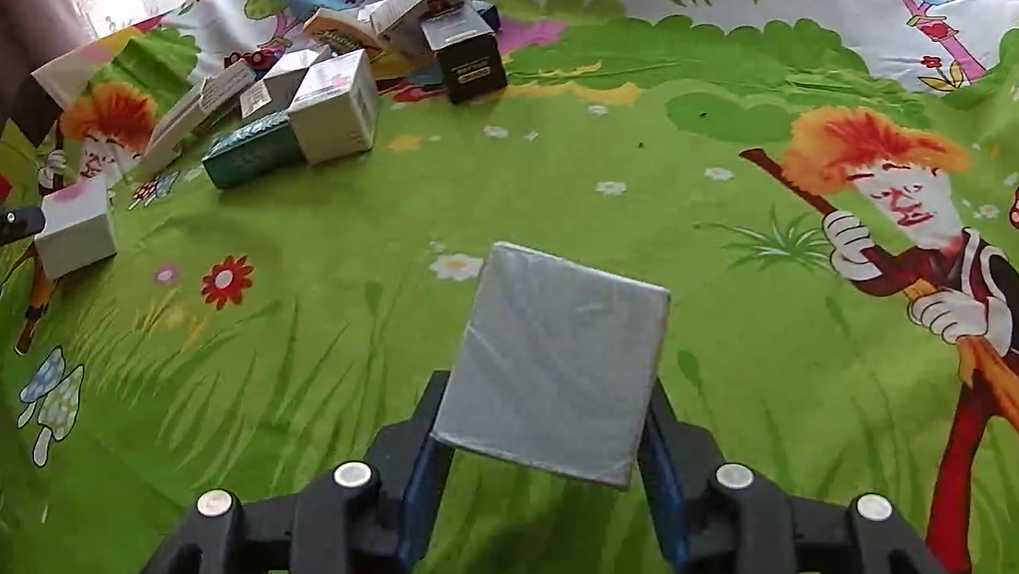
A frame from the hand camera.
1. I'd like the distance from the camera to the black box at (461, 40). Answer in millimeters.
262
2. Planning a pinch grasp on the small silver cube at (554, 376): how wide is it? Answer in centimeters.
3.9
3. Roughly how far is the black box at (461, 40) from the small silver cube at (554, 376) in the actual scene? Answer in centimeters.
23.0
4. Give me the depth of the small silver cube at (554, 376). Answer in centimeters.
9.4
